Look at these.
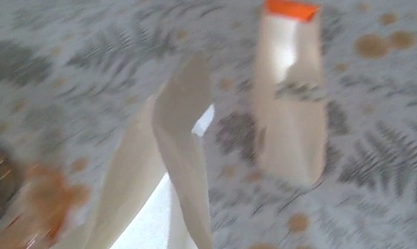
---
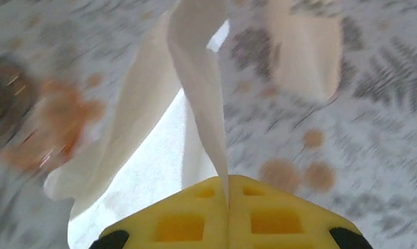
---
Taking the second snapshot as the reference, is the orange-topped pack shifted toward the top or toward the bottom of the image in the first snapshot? toward the bottom
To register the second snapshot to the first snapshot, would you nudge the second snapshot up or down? down
